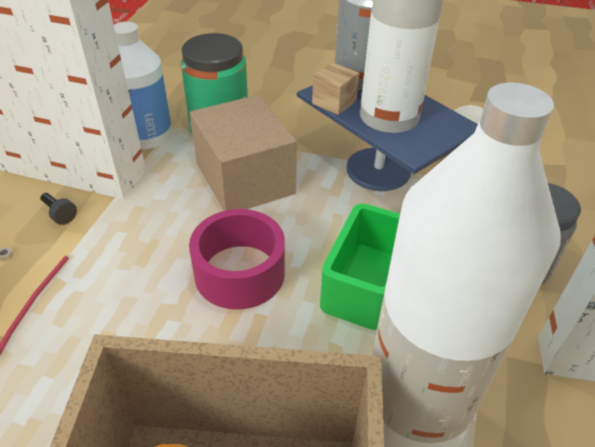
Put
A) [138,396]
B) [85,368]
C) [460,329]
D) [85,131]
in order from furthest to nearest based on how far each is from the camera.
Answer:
[85,131], [138,396], [85,368], [460,329]

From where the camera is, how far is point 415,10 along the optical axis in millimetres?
520

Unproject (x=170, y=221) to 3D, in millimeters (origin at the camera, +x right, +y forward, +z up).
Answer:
(-146, 644, 3)

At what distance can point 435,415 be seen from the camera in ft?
1.289

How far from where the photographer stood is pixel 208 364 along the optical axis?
391 millimetres

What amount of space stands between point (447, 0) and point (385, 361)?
0.906m

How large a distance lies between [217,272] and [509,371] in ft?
0.932

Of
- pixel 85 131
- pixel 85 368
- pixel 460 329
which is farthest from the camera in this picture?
pixel 85 131

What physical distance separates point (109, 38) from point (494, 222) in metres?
0.450

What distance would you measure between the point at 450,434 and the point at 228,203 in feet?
1.129

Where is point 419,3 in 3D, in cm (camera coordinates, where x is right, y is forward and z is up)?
(11.3, 51.8, 20.3)

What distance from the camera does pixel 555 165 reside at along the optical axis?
0.731 metres

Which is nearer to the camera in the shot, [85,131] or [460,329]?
[460,329]

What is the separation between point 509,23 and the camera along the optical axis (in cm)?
102.3

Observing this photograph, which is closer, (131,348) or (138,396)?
(131,348)

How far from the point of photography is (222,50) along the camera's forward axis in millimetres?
681

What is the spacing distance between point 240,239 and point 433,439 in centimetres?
29.0

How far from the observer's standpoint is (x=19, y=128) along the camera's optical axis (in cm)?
63.7

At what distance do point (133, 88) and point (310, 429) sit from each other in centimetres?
44.8

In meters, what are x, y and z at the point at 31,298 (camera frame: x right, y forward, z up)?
(-0.264, 0.556, -0.074)

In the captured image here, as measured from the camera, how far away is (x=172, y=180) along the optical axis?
0.695 meters

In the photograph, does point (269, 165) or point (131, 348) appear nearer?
point (131, 348)

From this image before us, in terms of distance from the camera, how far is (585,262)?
45.3cm
